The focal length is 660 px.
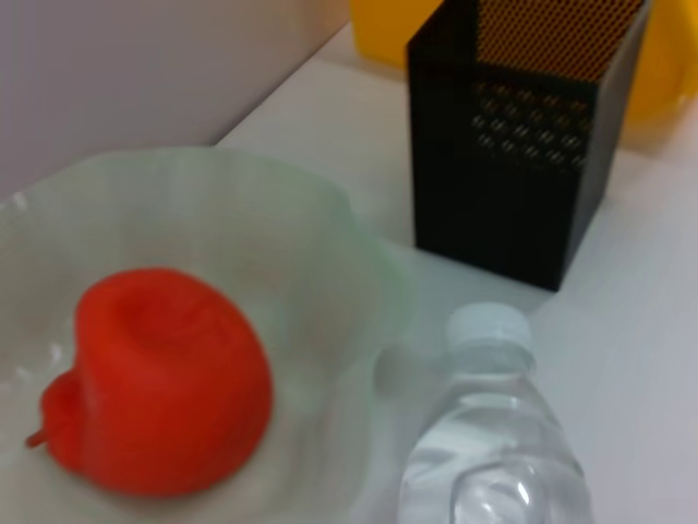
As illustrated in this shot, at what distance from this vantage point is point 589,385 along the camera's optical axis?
0.865ft

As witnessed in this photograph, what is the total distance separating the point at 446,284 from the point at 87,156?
0.189m

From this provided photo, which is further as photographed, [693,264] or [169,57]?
[169,57]

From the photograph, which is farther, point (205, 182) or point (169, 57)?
point (169, 57)

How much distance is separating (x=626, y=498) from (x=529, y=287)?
0.321 feet

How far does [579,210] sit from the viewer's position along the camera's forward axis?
267 mm

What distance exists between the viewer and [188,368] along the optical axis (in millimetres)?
231

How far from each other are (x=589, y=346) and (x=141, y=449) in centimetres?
17.9

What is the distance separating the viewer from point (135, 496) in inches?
9.98

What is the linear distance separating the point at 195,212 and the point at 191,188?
0.011 metres

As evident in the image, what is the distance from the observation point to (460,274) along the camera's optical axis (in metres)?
0.309

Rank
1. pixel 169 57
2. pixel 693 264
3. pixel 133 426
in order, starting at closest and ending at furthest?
pixel 133 426, pixel 693 264, pixel 169 57

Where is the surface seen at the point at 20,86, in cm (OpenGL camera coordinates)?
(-14.1, 7.9, -29.6)

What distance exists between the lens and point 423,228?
30.8 cm

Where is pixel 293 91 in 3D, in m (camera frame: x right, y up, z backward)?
(-0.030, 0.111, -0.425)

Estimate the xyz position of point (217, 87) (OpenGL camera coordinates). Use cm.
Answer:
(-7.2, 10.3, -38.9)

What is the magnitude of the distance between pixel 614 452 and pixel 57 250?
24.6cm

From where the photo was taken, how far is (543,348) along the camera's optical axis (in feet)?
0.909

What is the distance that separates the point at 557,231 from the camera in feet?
0.879

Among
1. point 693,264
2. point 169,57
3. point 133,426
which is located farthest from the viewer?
point 169,57

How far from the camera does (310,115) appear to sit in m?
0.406

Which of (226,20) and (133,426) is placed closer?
(133,426)

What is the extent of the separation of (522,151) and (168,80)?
0.202 m
